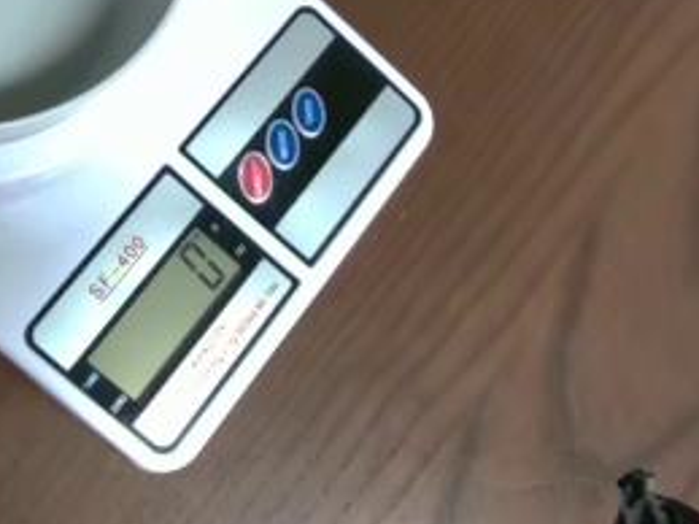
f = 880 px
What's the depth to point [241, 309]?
approx. 10.5 inches
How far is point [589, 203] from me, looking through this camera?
approx. 13.2 inches
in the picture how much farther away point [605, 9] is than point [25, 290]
approx. 4.6 inches
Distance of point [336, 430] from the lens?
approx. 11.2 inches
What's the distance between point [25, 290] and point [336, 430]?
approx. 4.3 inches
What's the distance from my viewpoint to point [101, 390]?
approx. 9.6 inches
